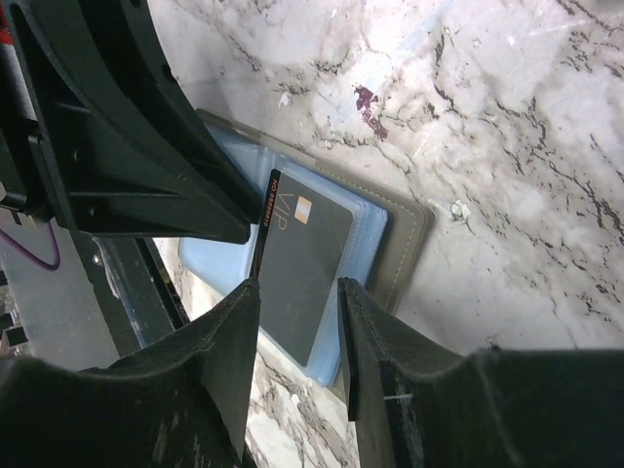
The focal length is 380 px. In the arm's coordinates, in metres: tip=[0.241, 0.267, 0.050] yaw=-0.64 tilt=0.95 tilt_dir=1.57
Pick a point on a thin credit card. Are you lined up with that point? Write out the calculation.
Thin credit card: at (304, 226)
Going straight down, the gripper lands at: (337, 274)
Gap right in the picture: about -0.019 m
Gap up in the picture: about 0.020 m
Picture right, in the arm's axes = (cos(yaw), sin(yaw)) = (cos(-0.64), sin(-0.64)) = (0.802, -0.597)
Picture up, in the arm's axes = (-sin(yaw), cos(yaw)) = (0.597, 0.802)
Move = gap right * picture right + gap up * picture up = -0.019 * (0.802, -0.597) + 0.020 * (0.597, 0.802) = (-0.003, 0.027) m
Target = tip + move = (0.241, 0.267) + (-0.003, 0.027) = (0.238, 0.294) m
Length of the move = sqrt((-0.003)^2 + 0.027^2) = 0.027 m
Lined up (within 0.02 m)? 0.027 >= 0.02, so no
